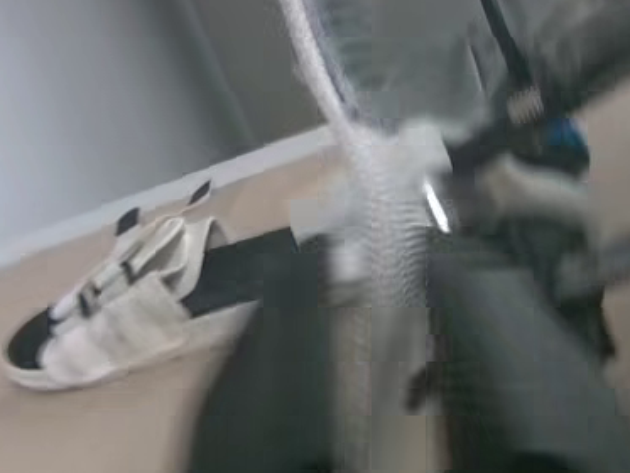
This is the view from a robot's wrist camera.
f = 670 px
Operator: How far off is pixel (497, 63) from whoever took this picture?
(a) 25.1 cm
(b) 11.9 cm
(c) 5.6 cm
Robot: a
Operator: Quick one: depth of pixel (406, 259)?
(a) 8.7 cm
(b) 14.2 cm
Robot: a
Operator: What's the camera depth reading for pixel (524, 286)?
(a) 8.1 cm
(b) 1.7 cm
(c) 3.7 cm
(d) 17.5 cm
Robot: a
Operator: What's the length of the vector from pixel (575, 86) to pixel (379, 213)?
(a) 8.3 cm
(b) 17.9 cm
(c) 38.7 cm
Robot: b
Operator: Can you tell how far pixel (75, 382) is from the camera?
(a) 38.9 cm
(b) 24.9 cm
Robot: a
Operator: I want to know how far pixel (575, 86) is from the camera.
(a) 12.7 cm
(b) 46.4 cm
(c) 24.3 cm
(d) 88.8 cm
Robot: c
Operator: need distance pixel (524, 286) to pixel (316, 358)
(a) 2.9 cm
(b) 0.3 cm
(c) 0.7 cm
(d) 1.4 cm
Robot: a
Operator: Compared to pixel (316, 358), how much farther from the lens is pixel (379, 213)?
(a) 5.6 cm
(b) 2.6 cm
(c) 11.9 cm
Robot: b
